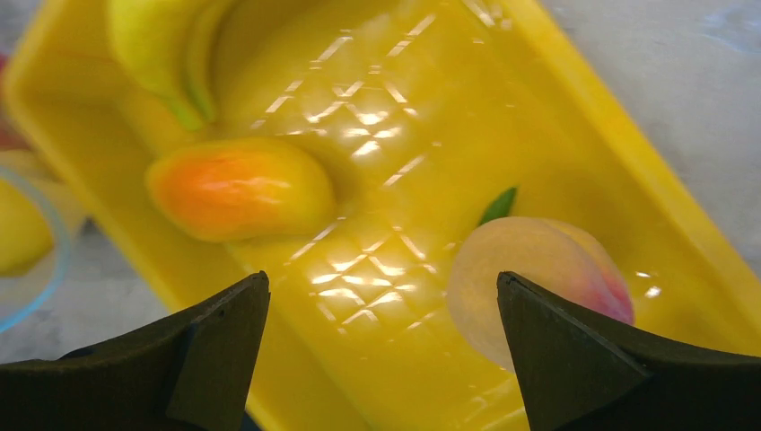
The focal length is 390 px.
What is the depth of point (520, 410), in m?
0.249
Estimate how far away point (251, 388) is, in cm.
23.0
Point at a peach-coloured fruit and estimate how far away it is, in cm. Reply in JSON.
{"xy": [239, 189], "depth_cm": 20.8}
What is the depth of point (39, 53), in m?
0.215
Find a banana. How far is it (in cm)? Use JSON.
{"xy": [162, 30], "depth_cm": 19.1}
